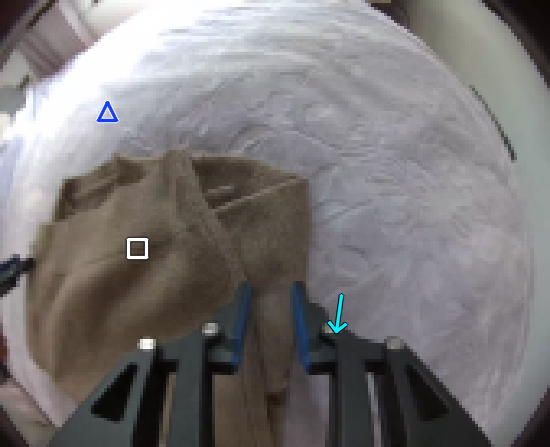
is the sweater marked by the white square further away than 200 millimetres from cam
Nope
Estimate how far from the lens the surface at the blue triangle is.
213 millimetres
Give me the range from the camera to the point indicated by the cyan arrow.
76 millimetres
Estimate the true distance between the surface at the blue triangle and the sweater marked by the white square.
263 millimetres
